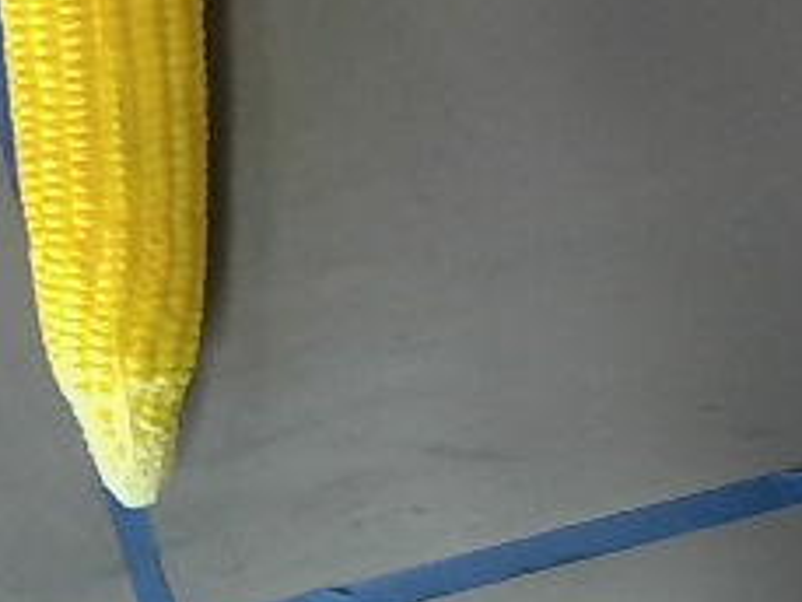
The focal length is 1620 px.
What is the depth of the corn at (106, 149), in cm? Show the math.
Physical size ≈ 4.7 cm
Endpoints: (16, 156), (204, 143)
Size in pixels = √((204 - 16)² + (156 - 143)²) = 188 px
Distance from the camera = focal length × physical size / size in pixels = 1620 × 4.7 / 188 = 40.5 cm
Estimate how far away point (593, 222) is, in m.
0.435
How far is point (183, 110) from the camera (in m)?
0.412
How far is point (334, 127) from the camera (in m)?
0.441
